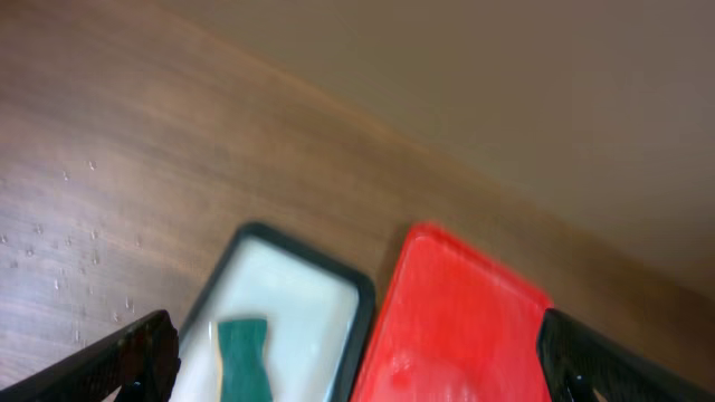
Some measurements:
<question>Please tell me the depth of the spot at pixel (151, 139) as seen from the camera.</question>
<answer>45.8 centimetres</answer>
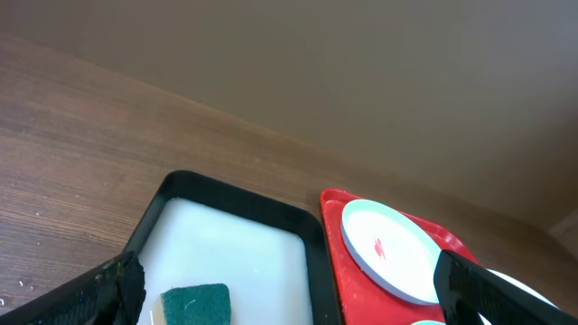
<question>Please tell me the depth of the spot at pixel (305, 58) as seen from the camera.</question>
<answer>55.5 centimetres</answer>
